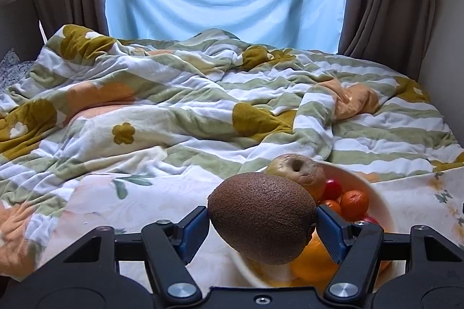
[INFO] width across the kiwi: 0.05 m
[INFO] the kiwi camera depth: 0.12 m
[INFO] the flowered quilt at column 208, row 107 vs the bowl nearer: the bowl
